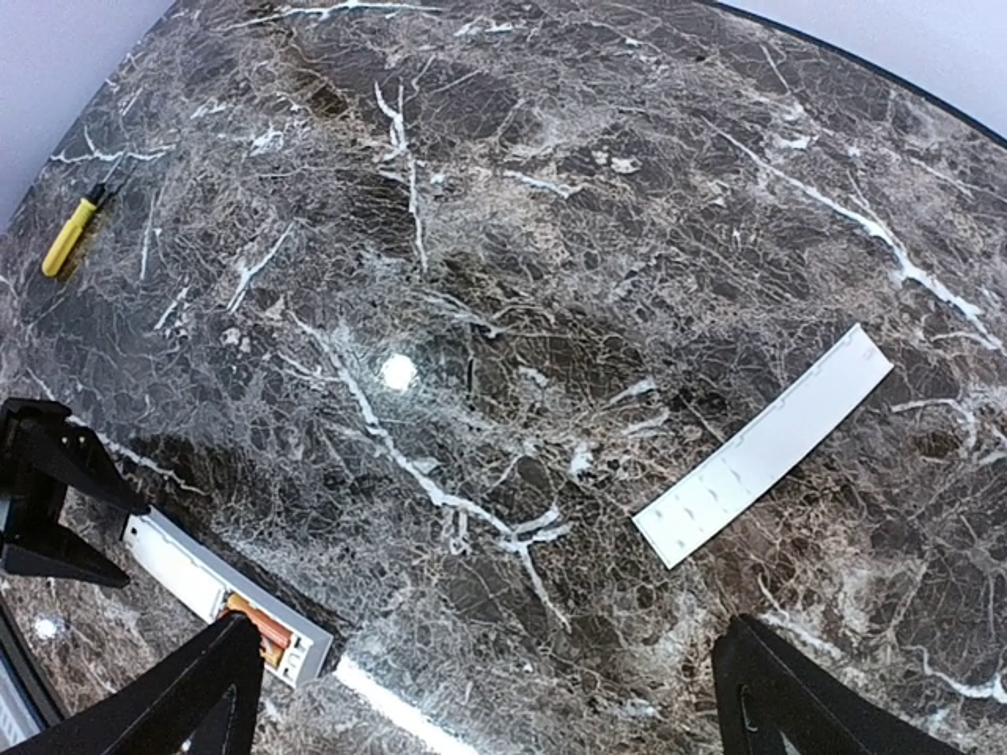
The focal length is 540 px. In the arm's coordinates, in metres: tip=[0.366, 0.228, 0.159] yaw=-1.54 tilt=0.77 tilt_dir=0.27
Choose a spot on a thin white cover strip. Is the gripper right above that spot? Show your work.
Thin white cover strip: pixel (767, 449)
Spot straight below the gripper: (562, 585)
Offset right in the picture: about 0.097 m
Offset up in the picture: about 0.056 m
Picture right, in the arm's axes = (cos(yaw), sin(yaw)) = (cos(-1.54), sin(-1.54)) = (0.031, -1.000)
Picture up, in the arm's axes = (-sin(yaw), cos(yaw)) = (1.000, 0.031)
Move = offset right * picture right + offset up * picture up = 0.097 * (0.031, -1.000) + 0.056 * (1.000, 0.031) = (0.059, -0.095) m
Goal = tip + move = (0.366, 0.228) + (0.059, -0.095) = (0.425, 0.133) m
Length of the move = sqrt(0.059^2 + (-0.095)^2) = 0.112 m
Lined up (within 0.02 m)? 0.112 >= 0.02, so no
